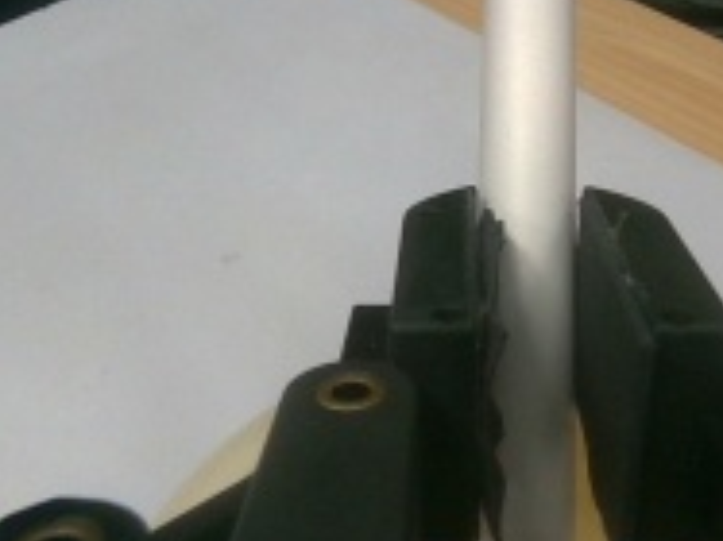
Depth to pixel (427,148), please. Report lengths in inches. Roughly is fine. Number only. 12
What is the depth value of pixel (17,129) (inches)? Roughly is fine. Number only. 13
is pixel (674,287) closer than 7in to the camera Yep
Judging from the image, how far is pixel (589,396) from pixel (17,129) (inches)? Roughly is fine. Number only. 12
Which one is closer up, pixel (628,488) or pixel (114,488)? pixel (628,488)
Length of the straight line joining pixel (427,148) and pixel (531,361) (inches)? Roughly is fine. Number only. 9
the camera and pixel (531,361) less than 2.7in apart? Nope
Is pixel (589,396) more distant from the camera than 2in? Yep
